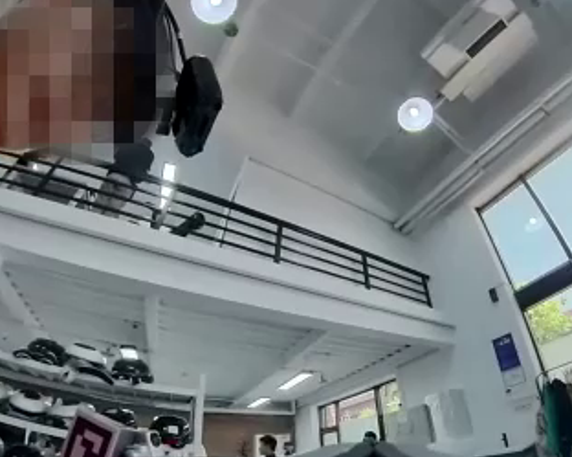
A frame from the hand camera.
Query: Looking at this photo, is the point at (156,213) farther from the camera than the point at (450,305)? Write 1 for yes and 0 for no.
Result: 0
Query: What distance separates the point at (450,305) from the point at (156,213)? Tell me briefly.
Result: 3.75 m
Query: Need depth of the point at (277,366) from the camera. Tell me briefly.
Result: 3.83 m or so.
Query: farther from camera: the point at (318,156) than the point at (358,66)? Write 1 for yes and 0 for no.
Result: 1
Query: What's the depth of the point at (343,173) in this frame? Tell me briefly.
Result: Approximately 4.52 m.
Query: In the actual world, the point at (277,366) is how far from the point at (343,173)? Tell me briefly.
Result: approx 3.19 m
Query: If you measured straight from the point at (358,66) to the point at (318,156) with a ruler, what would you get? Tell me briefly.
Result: Estimated: 1.49 m.
